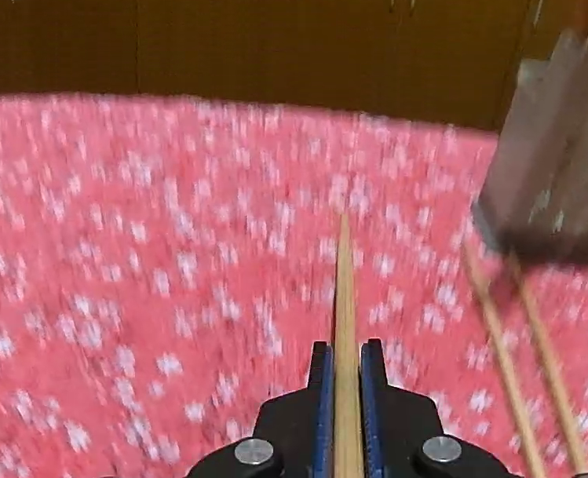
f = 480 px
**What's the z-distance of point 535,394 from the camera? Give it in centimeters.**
About 21.2 centimeters from the camera.

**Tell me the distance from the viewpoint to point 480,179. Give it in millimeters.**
Close to 347 millimeters.

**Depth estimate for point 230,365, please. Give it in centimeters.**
I'd say 21.9 centimeters.

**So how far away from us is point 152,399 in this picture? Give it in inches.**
Around 8.0 inches.

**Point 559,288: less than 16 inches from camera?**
Yes

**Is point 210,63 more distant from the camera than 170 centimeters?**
No

